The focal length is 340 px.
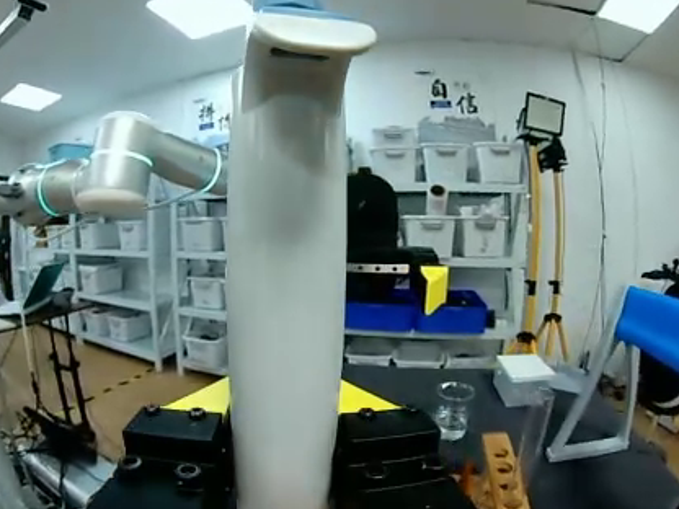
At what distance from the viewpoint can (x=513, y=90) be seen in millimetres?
2199

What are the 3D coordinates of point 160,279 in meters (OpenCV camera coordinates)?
(-1.520, 0.220, 2.665)

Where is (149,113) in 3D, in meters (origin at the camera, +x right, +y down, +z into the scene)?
(-1.879, -1.458, 2.898)

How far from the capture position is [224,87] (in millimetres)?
2701

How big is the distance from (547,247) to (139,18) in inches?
131.72

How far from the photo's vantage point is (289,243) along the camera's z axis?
0.07 m

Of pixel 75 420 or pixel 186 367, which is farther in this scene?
pixel 186 367

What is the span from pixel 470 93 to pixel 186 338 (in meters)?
2.78

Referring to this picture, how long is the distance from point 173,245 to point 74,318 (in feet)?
5.51

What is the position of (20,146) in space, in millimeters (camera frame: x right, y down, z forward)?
(-4927, -1770, 3466)

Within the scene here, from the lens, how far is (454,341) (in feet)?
7.31

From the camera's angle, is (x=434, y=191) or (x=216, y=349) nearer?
(x=434, y=191)

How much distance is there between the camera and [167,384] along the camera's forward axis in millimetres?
2149

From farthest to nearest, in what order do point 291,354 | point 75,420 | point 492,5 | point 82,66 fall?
1. point 82,66
2. point 492,5
3. point 75,420
4. point 291,354

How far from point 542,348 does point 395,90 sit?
7.106 ft

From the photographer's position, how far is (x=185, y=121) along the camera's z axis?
9.203 ft

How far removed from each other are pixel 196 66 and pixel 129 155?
9.094 ft

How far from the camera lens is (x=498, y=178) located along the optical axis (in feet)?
5.95

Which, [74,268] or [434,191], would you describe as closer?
[434,191]

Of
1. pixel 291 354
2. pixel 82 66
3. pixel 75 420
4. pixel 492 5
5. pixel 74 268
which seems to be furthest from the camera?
pixel 74 268

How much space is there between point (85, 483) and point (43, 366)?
2168mm

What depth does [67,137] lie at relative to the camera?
3.24 m

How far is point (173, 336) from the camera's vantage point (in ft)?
8.53
